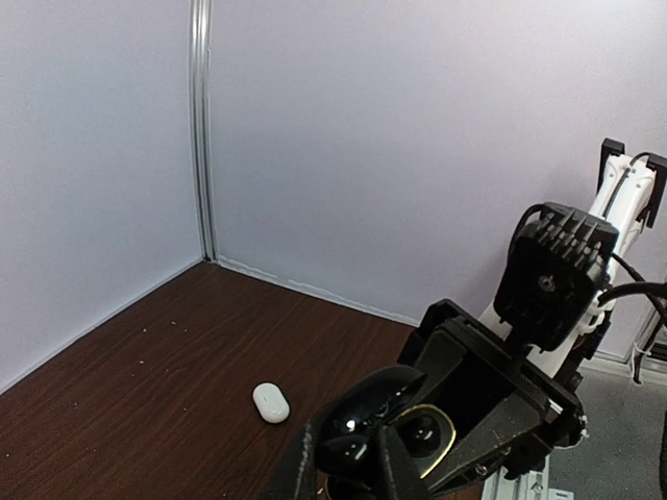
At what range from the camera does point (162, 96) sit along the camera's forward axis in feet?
2.047

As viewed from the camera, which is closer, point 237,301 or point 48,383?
point 48,383

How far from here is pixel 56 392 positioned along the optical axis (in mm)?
409

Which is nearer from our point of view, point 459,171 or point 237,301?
point 459,171

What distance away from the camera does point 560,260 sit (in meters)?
0.105

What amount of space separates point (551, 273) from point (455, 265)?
0.530 metres

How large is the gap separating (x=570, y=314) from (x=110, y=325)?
28.21 inches

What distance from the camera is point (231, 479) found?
1.146 feet

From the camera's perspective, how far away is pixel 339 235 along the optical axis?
0.706 metres

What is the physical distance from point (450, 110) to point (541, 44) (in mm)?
193

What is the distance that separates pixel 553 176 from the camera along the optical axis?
0.490 m

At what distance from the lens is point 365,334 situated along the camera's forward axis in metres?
0.613

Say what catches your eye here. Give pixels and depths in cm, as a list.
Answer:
- white pebble-shaped case (271, 403): 43.8 cm
- glossy black earbud (353, 452): 8.4 cm

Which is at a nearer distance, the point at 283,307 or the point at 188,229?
the point at 283,307

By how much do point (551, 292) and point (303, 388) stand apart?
0.441m

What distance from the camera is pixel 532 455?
0.493ft

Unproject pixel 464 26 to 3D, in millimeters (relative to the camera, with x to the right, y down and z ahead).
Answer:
(195, -376, 454)

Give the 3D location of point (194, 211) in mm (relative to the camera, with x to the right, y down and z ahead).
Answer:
(-365, -121, 807)
